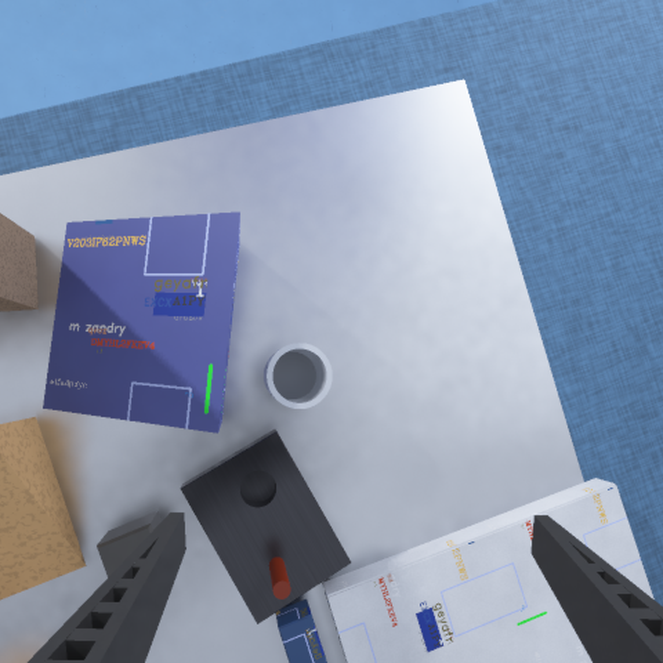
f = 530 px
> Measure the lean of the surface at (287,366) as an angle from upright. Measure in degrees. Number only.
90
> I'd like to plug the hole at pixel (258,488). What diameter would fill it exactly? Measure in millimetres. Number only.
19
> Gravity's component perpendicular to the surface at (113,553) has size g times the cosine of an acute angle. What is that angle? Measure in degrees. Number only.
0
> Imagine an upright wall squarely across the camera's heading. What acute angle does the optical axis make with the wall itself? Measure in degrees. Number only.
11
